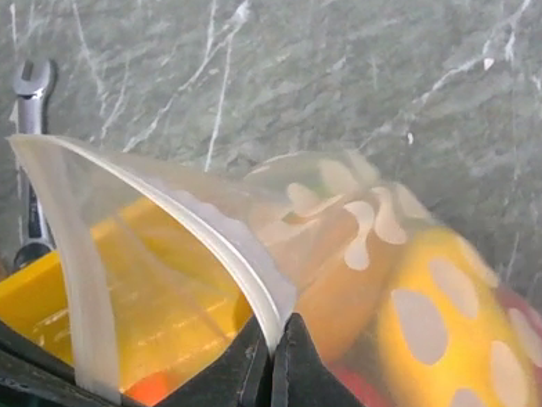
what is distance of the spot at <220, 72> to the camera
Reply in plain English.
It's 49.8 cm away.
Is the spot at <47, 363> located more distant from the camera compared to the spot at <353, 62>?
no
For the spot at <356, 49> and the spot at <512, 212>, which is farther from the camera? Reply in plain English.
I think the spot at <356, 49>.
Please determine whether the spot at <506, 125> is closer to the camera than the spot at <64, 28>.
yes
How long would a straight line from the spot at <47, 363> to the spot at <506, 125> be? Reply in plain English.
It's about 32.7 cm.
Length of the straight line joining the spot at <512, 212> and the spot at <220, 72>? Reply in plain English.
About 25.4 cm apart.
